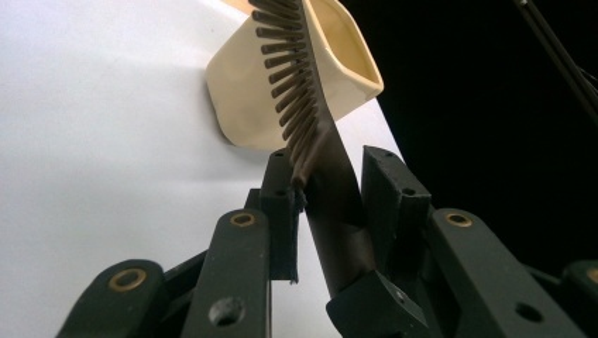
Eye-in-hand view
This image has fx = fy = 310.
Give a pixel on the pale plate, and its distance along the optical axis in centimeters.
There isn't a pale plate in this view.
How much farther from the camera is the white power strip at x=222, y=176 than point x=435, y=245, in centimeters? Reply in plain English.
No white power strip in view, so I can't say.
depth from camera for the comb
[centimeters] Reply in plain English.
The scene depth at the comb is 9.3 centimetres.
